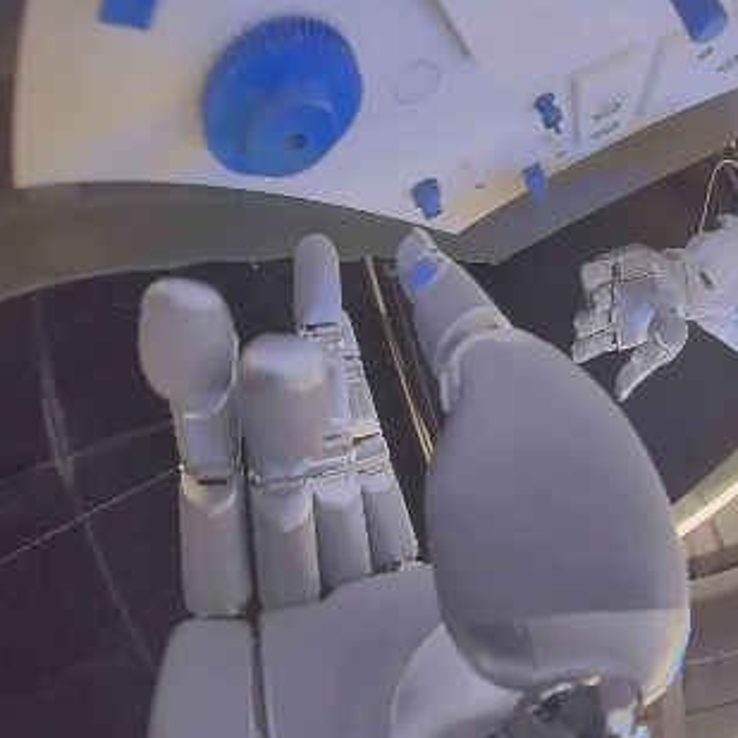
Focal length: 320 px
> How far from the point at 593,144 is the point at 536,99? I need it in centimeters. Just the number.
13.0
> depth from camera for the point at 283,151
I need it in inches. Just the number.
4.2
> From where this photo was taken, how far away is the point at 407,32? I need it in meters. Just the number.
0.098
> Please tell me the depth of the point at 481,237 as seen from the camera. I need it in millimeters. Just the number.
458
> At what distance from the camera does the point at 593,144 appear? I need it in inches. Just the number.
8.9
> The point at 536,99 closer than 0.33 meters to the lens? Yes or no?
yes
